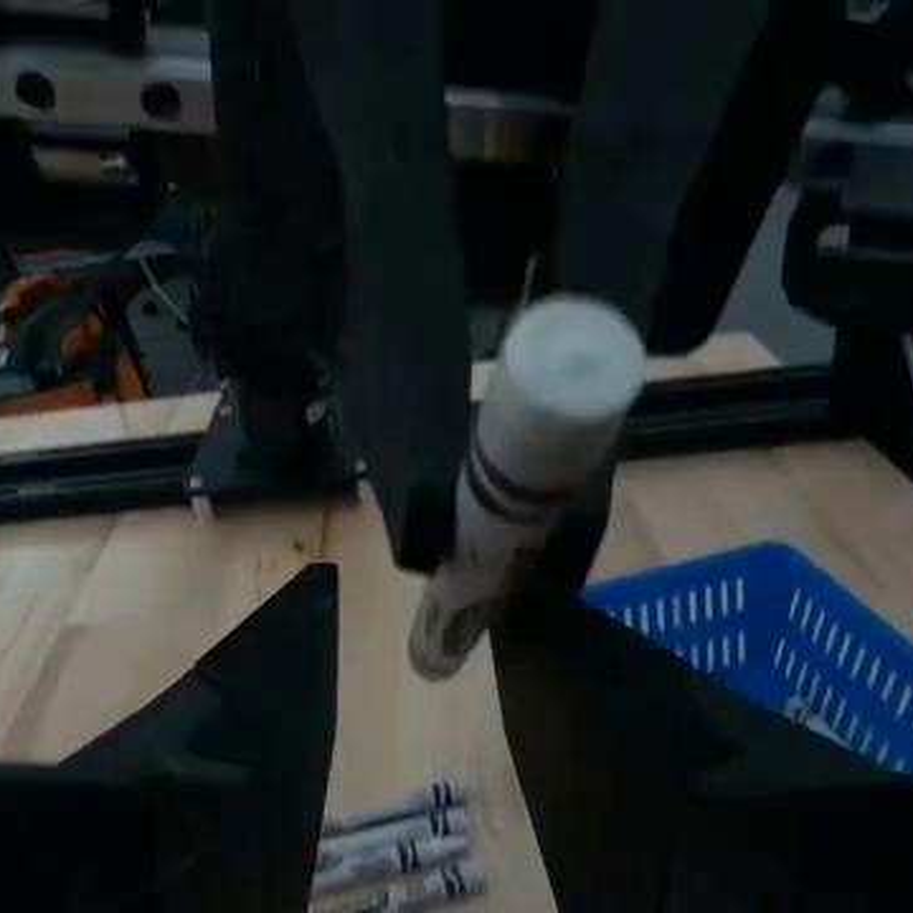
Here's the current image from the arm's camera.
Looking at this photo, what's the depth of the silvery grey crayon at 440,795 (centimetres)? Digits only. 31.0
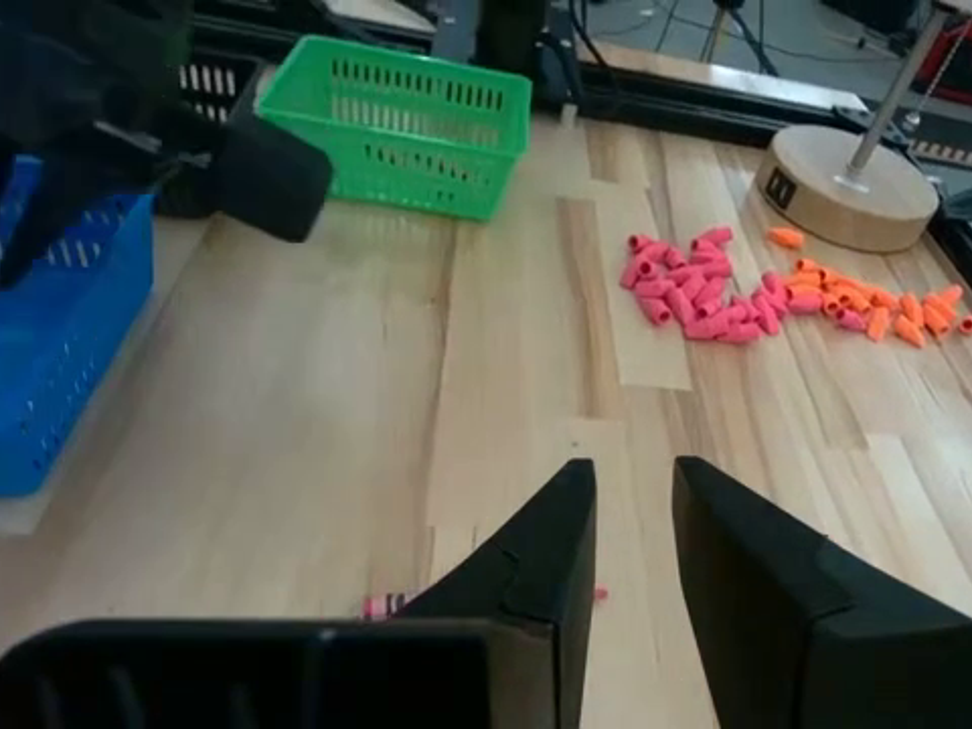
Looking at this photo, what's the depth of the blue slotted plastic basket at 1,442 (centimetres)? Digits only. 20.9
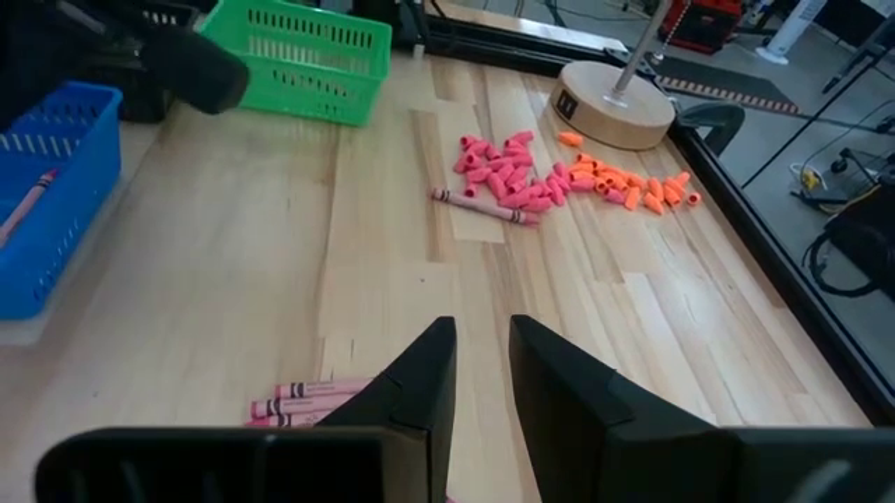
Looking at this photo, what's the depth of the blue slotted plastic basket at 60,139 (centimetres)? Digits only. 29.8
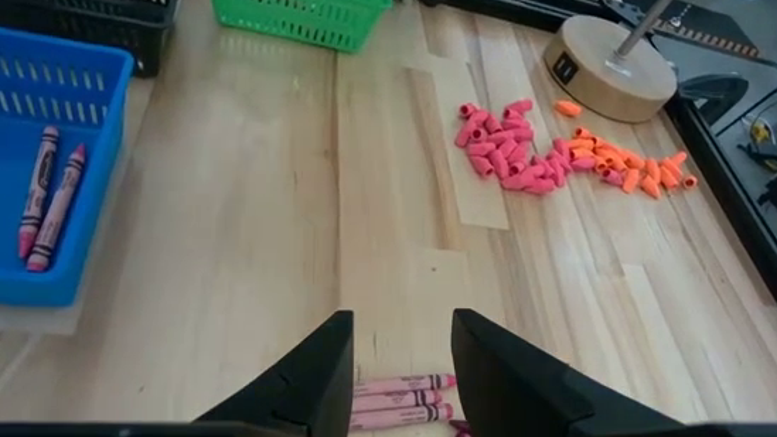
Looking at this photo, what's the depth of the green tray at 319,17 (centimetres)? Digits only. 39.2
